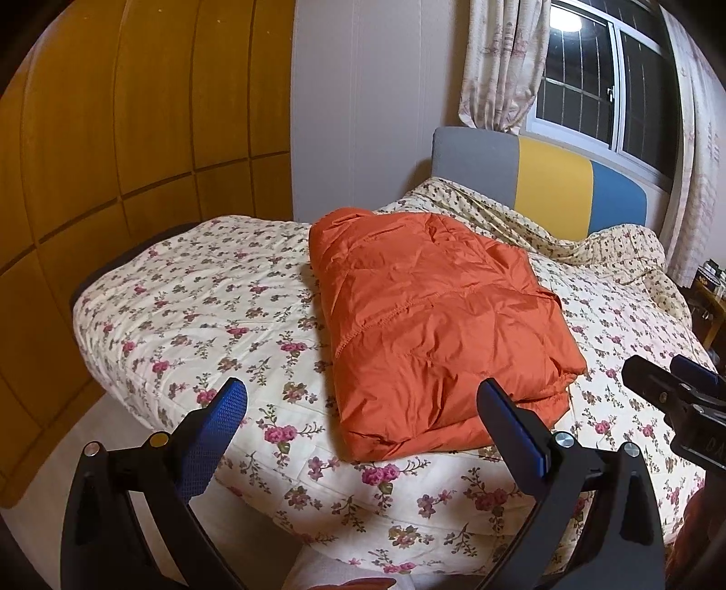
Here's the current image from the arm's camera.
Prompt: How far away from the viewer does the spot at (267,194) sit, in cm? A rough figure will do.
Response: 152 cm

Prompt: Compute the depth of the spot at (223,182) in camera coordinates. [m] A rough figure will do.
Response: 1.17 m

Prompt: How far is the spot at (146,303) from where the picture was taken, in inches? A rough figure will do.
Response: 16 in

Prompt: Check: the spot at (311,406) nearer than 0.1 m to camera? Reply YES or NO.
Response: NO

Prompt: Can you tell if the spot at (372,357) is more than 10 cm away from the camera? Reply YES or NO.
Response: YES

